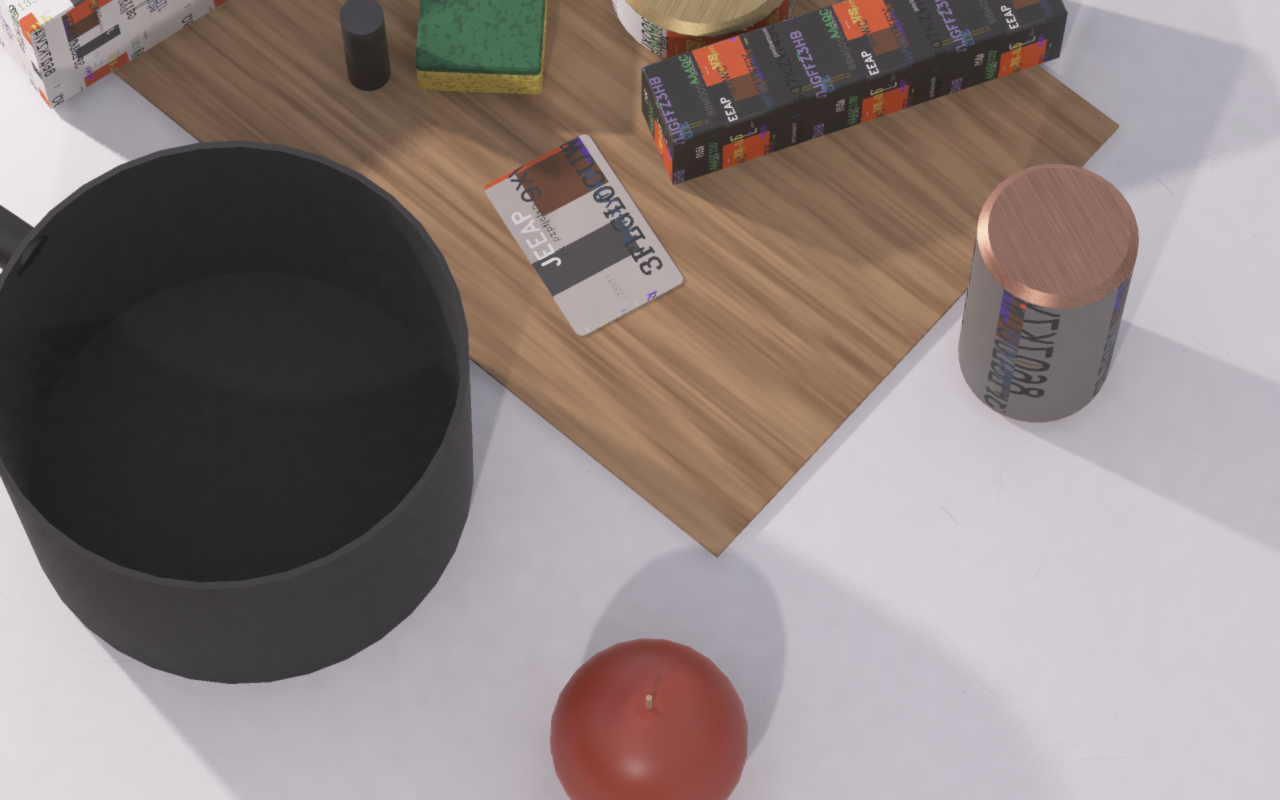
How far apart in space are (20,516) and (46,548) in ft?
0.07

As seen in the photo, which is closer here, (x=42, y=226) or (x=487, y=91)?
(x=42, y=226)

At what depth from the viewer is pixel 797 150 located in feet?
5.84

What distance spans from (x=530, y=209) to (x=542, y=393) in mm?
89

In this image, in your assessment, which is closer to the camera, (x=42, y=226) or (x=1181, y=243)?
(x=42, y=226)

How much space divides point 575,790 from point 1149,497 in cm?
28.9

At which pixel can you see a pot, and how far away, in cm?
(234, 408), 172.6 cm

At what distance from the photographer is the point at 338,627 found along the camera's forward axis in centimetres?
164.5

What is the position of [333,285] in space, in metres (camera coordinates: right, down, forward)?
(-0.134, -0.050, 1.751)

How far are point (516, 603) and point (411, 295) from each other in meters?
0.14

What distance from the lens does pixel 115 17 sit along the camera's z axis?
1.76m

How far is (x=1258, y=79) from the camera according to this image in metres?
1.80

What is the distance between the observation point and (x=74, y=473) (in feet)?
5.62

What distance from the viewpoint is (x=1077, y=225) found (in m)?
1.63

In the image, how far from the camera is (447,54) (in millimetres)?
1772

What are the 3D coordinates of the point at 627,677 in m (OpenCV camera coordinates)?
(-0.005, 0.111, 1.602)

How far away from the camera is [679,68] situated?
5.737 ft

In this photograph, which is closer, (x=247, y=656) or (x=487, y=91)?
(x=247, y=656)

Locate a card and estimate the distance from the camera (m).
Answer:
(583, 235), 1.761 m
